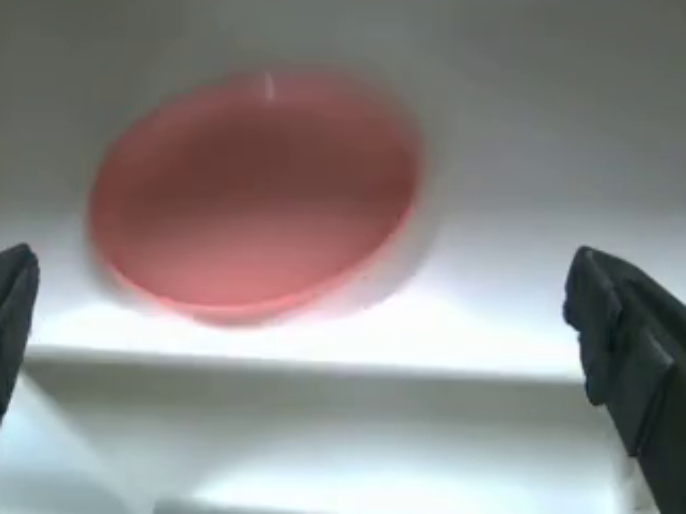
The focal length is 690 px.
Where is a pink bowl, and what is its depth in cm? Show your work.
Position in the image: (253, 190)
Edges: (109, 266), (406, 118)
Apparent size = √((406 - 109)² + (266 - 118)²) = 332 px
True size ≈ 16.4 cm
Depth = focal length × true size / apparent size = 690 × 16.4 / 332 = 34.1 cm
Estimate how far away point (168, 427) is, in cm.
61.0
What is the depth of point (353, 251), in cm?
32.0
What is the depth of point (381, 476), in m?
0.560
